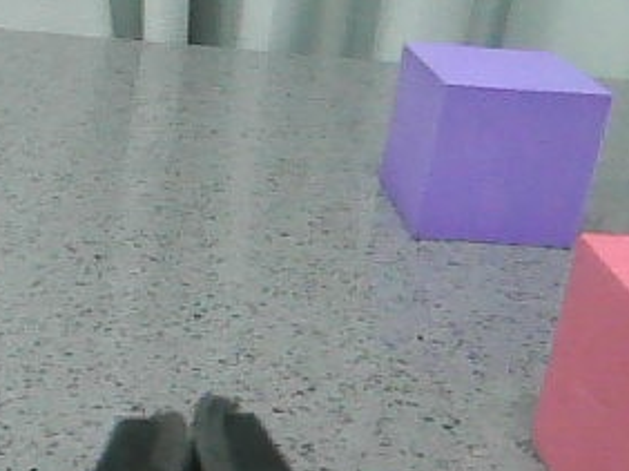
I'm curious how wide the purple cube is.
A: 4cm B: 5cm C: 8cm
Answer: C
